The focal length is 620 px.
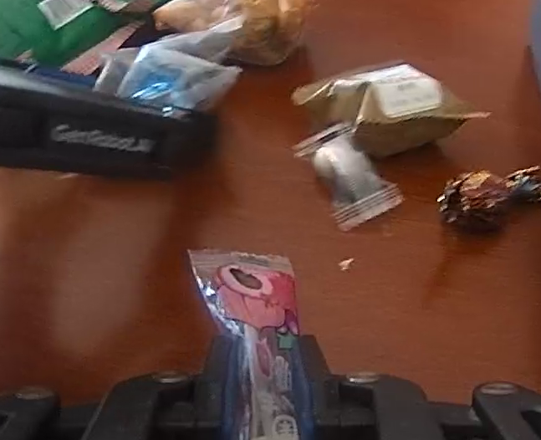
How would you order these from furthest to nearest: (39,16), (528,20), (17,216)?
(528,20)
(39,16)
(17,216)

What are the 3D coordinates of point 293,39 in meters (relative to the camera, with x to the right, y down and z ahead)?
(0.012, -0.091, 0.304)

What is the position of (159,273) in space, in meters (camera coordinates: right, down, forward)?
(-0.039, 0.019, 0.216)

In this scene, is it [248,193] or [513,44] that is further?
[513,44]

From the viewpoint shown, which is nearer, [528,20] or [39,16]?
[39,16]

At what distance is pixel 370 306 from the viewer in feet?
0.660

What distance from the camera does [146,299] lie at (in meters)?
0.207

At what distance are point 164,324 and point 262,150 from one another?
0.097 meters

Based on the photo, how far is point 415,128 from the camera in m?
0.240

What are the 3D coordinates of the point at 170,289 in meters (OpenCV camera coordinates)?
(-0.034, 0.024, 0.210)

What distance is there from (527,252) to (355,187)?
69 millimetres

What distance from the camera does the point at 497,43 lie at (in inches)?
13.23

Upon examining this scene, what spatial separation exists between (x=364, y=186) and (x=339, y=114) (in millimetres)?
37

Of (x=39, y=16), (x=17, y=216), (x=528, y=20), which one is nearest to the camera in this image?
(x=17, y=216)

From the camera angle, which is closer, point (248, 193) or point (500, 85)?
point (248, 193)

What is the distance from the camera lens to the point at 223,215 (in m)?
0.236

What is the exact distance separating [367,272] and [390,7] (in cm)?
22.6

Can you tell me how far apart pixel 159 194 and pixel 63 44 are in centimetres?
12.1

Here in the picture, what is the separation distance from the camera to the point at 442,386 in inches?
6.97

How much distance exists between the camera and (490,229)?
22.1 centimetres

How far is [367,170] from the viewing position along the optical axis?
23.8cm

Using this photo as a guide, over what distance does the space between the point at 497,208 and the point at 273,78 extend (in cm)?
13.9

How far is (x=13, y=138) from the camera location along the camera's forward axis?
0.142 meters
